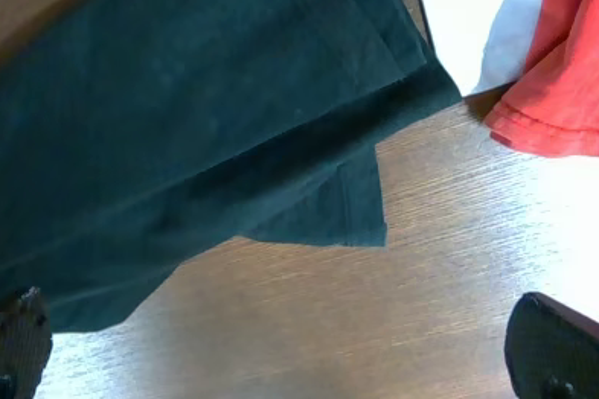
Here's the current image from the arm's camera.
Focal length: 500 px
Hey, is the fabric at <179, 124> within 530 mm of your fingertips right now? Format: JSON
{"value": true}
